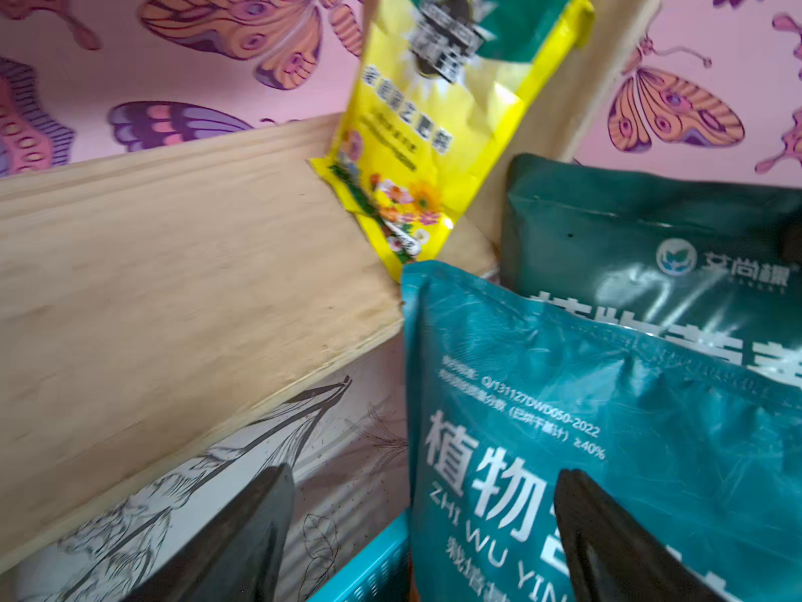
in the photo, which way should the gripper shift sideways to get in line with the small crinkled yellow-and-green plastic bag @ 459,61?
right
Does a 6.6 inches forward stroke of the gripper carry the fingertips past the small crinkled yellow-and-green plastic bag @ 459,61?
yes
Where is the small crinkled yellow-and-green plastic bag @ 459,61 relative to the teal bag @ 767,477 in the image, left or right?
left
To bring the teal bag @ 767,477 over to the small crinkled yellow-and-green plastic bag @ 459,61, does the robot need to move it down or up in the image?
up
